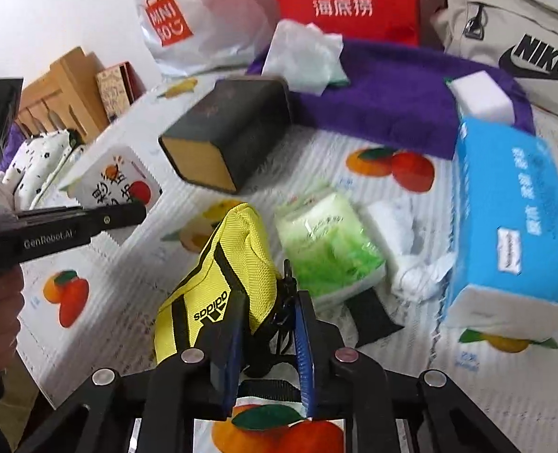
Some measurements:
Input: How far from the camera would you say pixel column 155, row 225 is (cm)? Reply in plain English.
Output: Pixel column 155, row 225 appears at a camera distance of 26.1 cm.
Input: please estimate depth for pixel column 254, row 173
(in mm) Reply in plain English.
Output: The range from the camera to pixel column 254, row 173 is 280 mm.
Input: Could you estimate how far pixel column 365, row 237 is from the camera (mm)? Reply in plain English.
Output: The camera is separated from pixel column 365, row 237 by 175 mm.
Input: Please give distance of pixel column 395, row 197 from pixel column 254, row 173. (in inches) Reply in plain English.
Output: Measured in 3D, the distance from pixel column 395, row 197 to pixel column 254, row 173 is 5.2 in.
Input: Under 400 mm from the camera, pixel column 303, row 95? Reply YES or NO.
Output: YES
